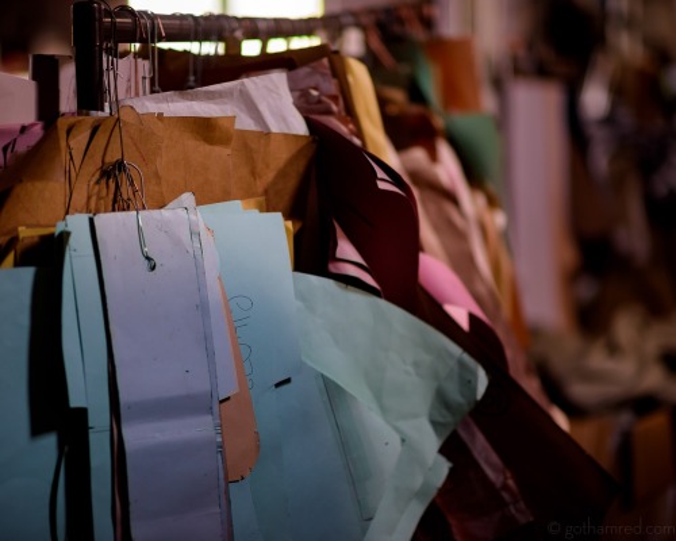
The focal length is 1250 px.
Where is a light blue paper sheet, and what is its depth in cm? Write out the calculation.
Pixel: (214, 302)
Edge pixels: (192, 194), (230, 394)
Size in the image = √((230 − 192)² + (394 − 194)²) = 204 px
Real size ≈ 22.3 cm
Distance from the camera = focal length × real size ÷ size in the image = 1250 × 22.3 ÷ 204 = 136.6 cm
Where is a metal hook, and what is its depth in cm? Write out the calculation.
Pixel: (156, 52)
Edge pixels: (156, 14), (156, 92)
Size in the image = 92 − 14 = 78 px
Real size ≈ 9.4 cm
Distance from the camera = focal length × real size ÷ size in the image = 1250 × 9.4 ÷ 78 = 150.6 cm
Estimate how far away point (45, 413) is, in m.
1.316
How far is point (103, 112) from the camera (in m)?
1.416
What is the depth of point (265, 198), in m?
1.527
